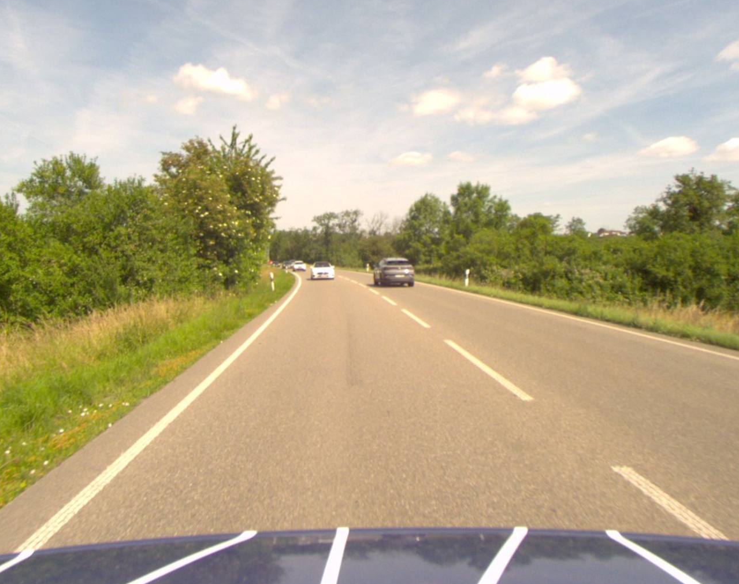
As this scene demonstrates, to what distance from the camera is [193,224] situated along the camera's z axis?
19.8 m

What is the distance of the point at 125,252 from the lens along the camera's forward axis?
667 inches

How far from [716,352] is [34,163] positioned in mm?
19799

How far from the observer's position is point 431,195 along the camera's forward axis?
7159 cm

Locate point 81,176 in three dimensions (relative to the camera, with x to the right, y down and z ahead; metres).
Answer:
(-10.04, -3.97, 17.48)

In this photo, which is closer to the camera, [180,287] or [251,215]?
[180,287]

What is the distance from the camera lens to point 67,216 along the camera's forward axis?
53.1 feet

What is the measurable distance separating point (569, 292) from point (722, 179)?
605 inches

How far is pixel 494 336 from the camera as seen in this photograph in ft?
35.9

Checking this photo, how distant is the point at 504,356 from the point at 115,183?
46.9 feet

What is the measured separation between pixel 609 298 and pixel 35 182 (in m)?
32.2

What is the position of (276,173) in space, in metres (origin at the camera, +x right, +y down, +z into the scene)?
(-5.50, -6.82, 29.79)

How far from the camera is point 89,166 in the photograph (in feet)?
59.7

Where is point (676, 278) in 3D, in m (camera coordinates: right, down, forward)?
(19.74, -0.90, 35.28)

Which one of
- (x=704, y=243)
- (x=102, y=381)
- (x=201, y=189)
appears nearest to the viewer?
(x=102, y=381)

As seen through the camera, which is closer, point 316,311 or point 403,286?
point 316,311

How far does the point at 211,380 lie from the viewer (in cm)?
754

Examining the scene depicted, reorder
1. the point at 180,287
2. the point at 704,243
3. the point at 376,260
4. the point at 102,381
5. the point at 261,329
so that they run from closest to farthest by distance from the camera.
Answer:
1. the point at 102,381
2. the point at 261,329
3. the point at 180,287
4. the point at 704,243
5. the point at 376,260

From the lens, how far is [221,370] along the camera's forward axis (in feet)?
26.8

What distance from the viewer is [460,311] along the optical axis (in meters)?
15.9

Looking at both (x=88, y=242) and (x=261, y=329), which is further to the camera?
(x=88, y=242)

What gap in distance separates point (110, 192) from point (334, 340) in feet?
35.7

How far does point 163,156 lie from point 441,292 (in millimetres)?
14013
